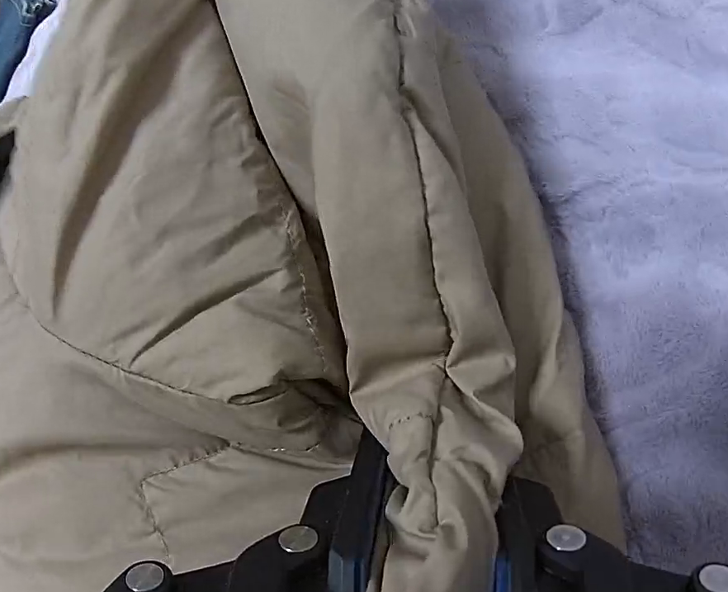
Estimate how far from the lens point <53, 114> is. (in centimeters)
~14 centimetres.
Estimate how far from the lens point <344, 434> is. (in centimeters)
~13 centimetres.
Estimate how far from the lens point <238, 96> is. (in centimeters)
~12 centimetres.
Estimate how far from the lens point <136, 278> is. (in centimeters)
~12 centimetres.
